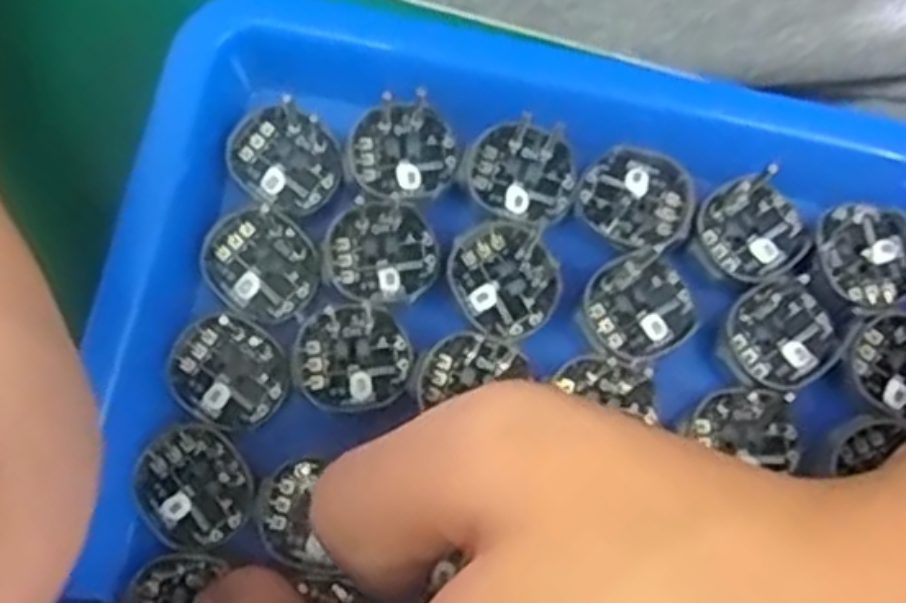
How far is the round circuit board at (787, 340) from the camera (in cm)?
24.1
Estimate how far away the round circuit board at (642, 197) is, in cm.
24.8
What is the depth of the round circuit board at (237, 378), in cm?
23.6
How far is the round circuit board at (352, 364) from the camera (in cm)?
23.7
